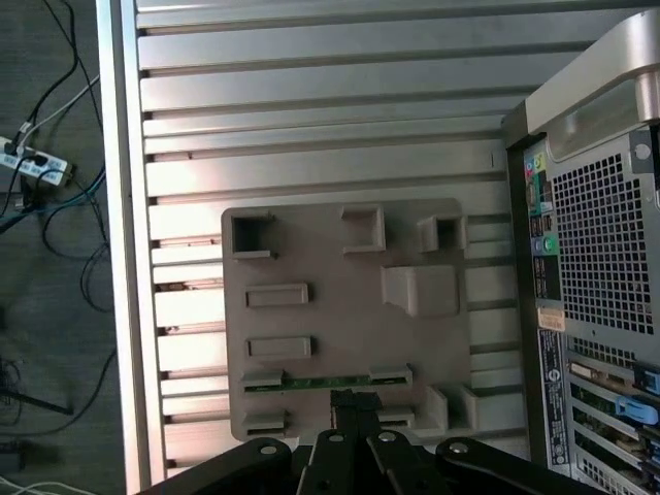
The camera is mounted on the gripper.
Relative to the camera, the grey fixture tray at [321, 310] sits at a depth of three hundred sixty-four millimetres.
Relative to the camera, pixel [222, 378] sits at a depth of three hundred sixty-seven millimetres.
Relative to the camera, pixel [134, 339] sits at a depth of three hundred sixty-nine millimetres.
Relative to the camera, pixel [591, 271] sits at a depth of two hundred eighty-two millimetres.
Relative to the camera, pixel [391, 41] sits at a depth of three hundred eighty millimetres.
